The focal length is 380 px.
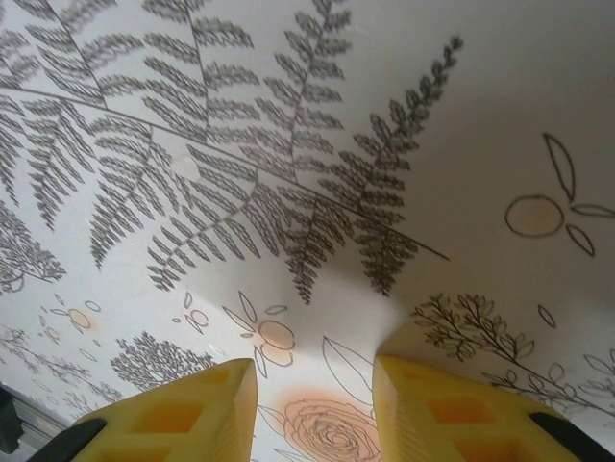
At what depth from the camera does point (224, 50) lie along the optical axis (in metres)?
0.07

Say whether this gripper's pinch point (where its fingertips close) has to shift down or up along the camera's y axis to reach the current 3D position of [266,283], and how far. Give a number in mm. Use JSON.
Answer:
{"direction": "up", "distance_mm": 23}

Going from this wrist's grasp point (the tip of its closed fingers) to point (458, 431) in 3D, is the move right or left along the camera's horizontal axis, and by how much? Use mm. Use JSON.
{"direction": "right", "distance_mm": 22}

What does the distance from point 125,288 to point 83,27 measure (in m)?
0.07

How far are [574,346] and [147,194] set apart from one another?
3.80 inches

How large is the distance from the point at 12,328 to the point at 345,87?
179mm

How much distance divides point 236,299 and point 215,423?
0.04 meters

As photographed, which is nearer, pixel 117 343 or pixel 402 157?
pixel 402 157

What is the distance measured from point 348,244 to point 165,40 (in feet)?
0.17

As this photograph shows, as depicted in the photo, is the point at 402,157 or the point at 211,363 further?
the point at 211,363

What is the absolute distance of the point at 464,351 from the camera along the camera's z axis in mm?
81

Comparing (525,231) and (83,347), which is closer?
(525,231)

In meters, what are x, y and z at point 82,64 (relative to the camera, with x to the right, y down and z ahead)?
(-0.047, -0.035, 0.077)

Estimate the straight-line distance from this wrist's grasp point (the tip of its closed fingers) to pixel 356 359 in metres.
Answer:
0.01

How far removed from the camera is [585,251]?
61mm

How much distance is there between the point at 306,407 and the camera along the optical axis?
4.45 inches

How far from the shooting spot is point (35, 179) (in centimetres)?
10.2

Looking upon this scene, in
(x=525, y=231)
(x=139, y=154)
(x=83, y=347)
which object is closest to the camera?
(x=525, y=231)

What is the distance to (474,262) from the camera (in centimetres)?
6.9

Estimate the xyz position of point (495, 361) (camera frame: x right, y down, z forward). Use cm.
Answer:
(4.0, 2.8, 7.9)

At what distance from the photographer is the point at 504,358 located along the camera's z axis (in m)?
0.08

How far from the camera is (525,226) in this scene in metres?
0.06

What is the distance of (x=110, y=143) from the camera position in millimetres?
86

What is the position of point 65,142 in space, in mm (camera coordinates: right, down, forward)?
(-60, -21, 90)

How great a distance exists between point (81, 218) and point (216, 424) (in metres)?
0.07

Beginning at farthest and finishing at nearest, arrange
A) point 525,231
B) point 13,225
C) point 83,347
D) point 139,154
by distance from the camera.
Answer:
point 83,347 → point 13,225 → point 139,154 → point 525,231

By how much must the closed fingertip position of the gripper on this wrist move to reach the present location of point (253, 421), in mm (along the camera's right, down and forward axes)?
(-15, 10, -4)
